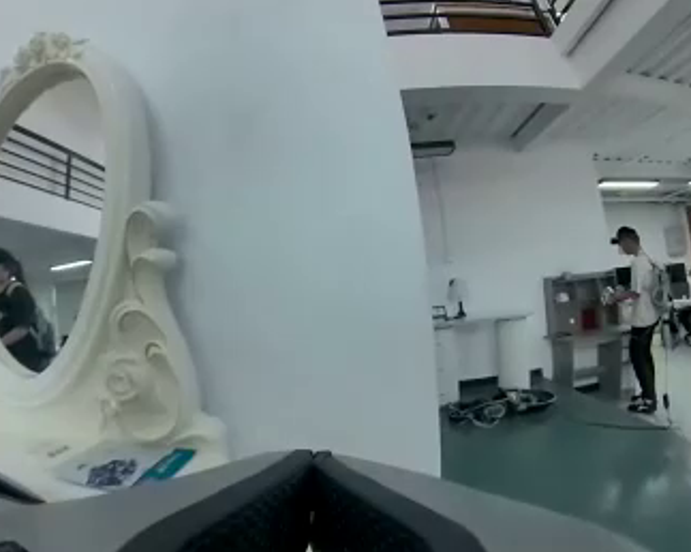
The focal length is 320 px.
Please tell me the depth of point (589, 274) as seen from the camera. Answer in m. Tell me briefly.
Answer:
In this image, the depth of point (589, 274) is roughly 3.092 metres.
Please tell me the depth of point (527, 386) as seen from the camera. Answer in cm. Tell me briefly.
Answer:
In camera coordinates, point (527, 386) has a depth of 266.1 centimetres.
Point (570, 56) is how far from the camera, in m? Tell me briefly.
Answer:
Relative to the camera, point (570, 56) sits at a depth of 1.968 metres.
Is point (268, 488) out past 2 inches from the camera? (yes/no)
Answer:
Yes.
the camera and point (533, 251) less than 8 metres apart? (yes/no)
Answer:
Yes.
